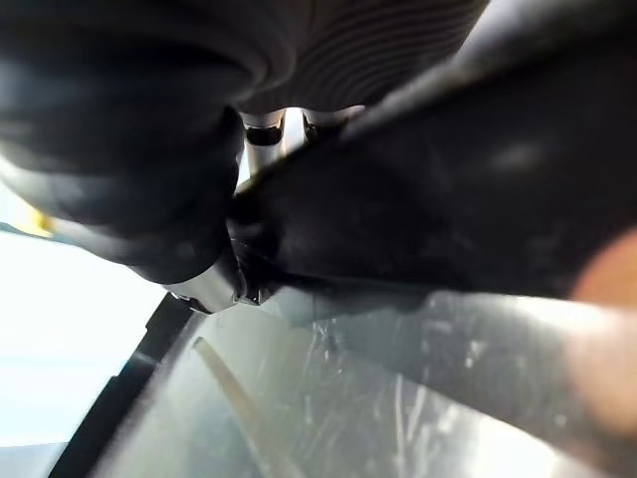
Tell me the distance between the camera and the point at (453, 308). Use a full sentence. Relative to the camera, the point at (453, 308) sits at a depth of 97 millimeters.
In this picture, how far from the camera is the point at (489, 79)? Use a full sentence. The point at (489, 79) sits 66 millimeters from the camera.
Could you estimate how far the point at (195, 206) is from the camera? Use a full sentence. Along the camera's viewing axis, the point at (195, 206) is 71 millimeters out.
Along the viewing direction, how far away is the point at (507, 85)? Use a full sentence. As far as I can tell, the point at (507, 85) is 63 millimeters from the camera.
